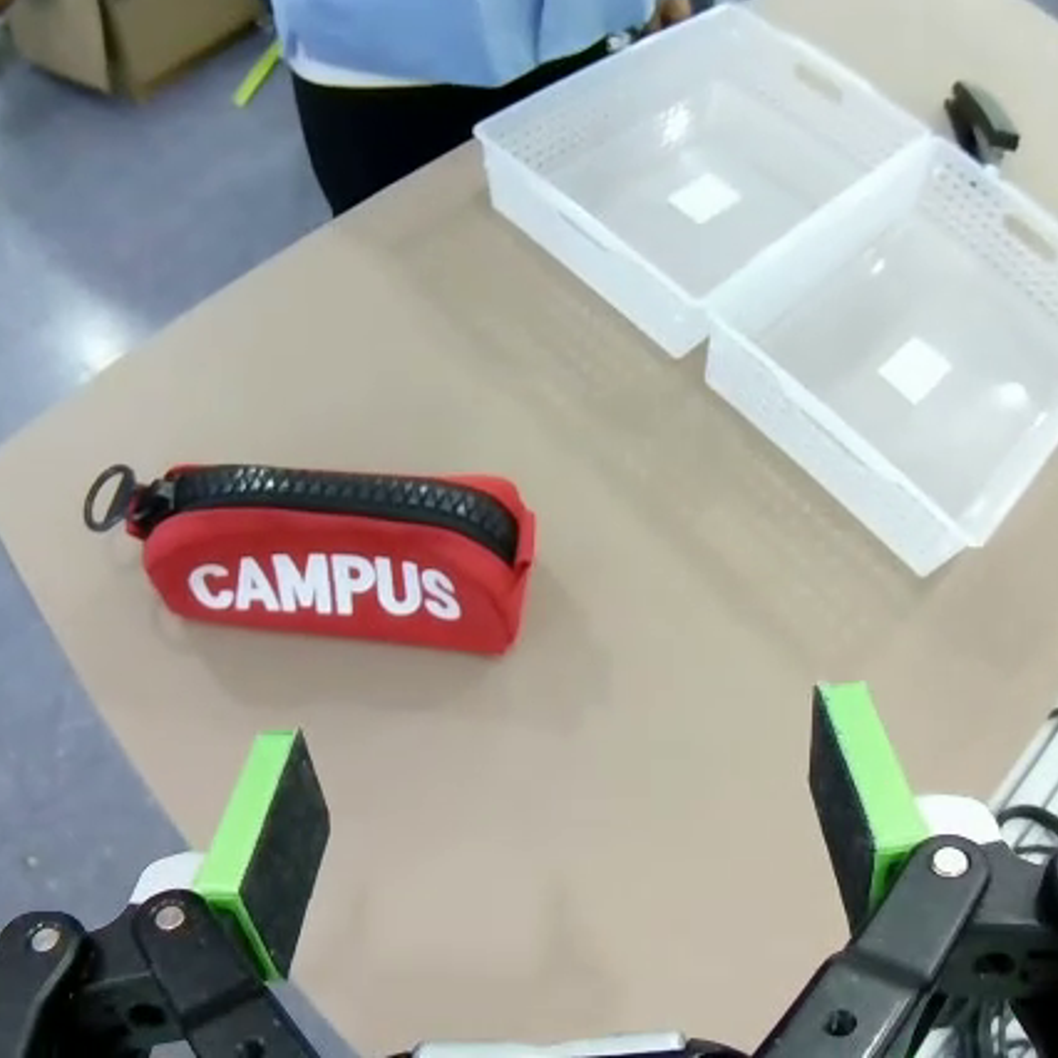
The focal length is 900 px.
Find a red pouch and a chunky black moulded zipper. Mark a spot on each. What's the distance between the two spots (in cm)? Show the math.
Red pouch: pixel (401, 560), depth ≈ 45.8 cm
Chunky black moulded zipper: pixel (460, 510), depth ≈ 43.3 cm
Difference across the image ≈ 4.1 cm
Depth difference = 45.8 − 43.3 = 2.5 cm
Distance = √(difference across the image² + depth difference²) = √(4.1² + 2.5²) = 4.8 cm
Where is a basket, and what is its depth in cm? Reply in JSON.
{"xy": [920, 343], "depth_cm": 60.4}
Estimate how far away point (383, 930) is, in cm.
42.8
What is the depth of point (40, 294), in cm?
182.6
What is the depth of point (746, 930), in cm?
42.6
